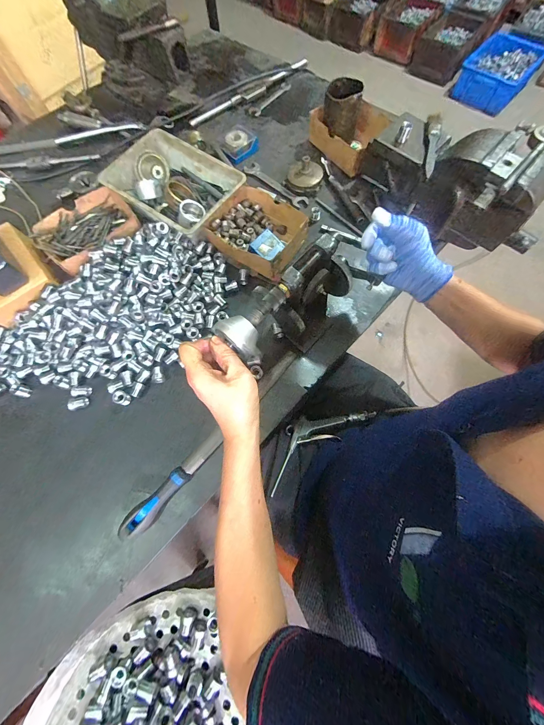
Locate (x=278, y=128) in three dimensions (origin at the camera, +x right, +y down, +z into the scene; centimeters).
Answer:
(1.6, -57.1, 67.7)

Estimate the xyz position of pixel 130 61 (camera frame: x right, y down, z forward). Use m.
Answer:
(-0.350, -0.746, 0.686)

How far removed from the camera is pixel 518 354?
0.376 meters

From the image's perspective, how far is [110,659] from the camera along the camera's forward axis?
38.8 cm

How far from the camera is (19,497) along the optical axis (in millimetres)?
429

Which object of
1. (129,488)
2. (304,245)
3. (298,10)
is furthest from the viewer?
(298,10)

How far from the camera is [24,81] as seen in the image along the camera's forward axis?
137.3cm

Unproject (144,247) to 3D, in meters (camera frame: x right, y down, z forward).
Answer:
(-0.237, -0.213, 0.516)

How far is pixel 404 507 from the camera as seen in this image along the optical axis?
41.4 centimetres

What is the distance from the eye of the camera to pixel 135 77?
2.335ft

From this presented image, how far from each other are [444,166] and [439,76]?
6.833 ft

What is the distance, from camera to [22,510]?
0.424 metres

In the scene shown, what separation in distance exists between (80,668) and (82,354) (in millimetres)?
451

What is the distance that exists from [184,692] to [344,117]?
101.2 cm

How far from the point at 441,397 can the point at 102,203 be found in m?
1.242

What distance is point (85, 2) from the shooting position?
63.5 centimetres

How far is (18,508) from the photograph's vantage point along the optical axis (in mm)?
425

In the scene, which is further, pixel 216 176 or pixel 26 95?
pixel 26 95

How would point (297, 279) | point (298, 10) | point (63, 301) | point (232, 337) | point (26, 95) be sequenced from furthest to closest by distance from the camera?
1. point (298, 10)
2. point (26, 95)
3. point (63, 301)
4. point (297, 279)
5. point (232, 337)

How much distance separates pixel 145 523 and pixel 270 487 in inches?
8.76

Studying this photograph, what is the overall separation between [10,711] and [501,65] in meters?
2.951

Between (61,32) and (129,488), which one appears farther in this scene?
(61,32)

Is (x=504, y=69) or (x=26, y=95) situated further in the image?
(x=504, y=69)
